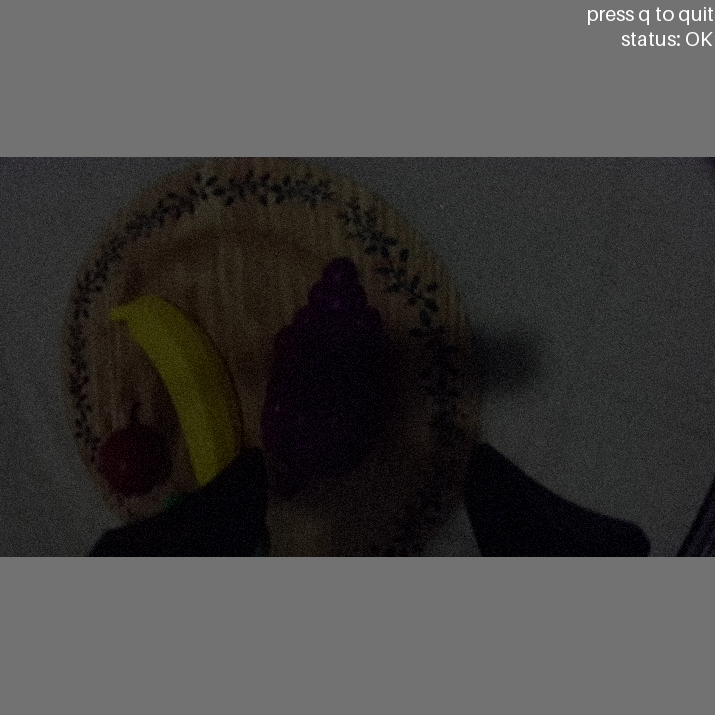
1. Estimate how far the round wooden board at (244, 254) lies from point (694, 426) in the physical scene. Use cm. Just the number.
34.5
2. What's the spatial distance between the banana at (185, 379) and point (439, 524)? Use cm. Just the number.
18.9
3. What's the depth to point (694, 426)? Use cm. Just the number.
22.3
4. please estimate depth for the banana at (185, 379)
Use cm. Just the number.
23.6
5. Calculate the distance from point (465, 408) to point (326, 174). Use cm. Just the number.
17.1
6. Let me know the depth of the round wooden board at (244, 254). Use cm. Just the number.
25.9
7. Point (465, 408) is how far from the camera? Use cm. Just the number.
24.3
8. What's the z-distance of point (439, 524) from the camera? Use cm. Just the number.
25.7
